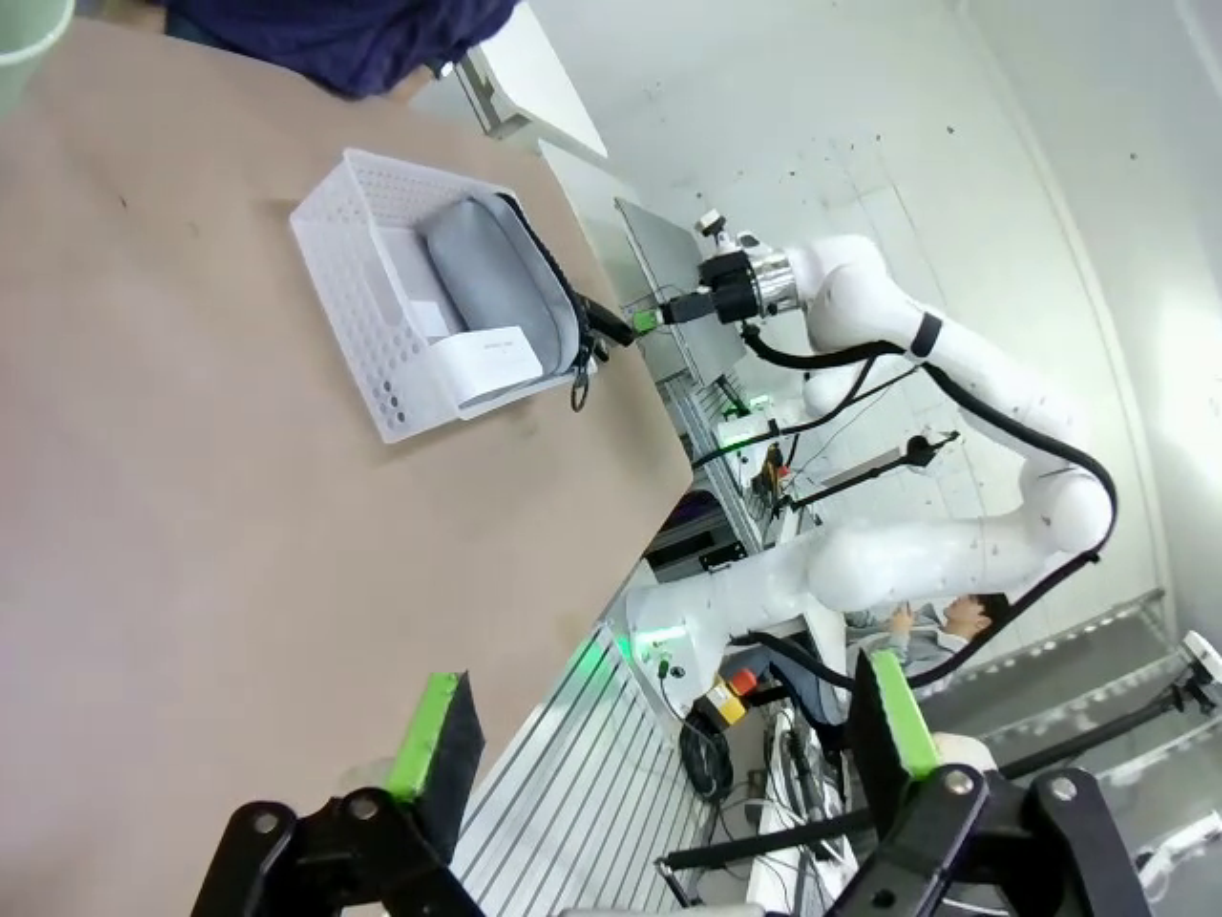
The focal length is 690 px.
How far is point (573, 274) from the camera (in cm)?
97.6
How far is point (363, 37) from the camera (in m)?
0.55
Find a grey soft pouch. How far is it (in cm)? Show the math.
Location: (503, 281)
Edges: (463, 316), (550, 262)
Size in pixels = sqrt((550 - 463)^2 + (316 - 262)^2) = 102 px
Real size: about 9.7 cm
Distance = focal length * real size / size in pixels = 690 * 9.7 / 102 = 65.6 cm
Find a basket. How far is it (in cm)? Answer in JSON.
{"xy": [354, 228], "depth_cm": 43.7}
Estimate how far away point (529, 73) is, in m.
1.25
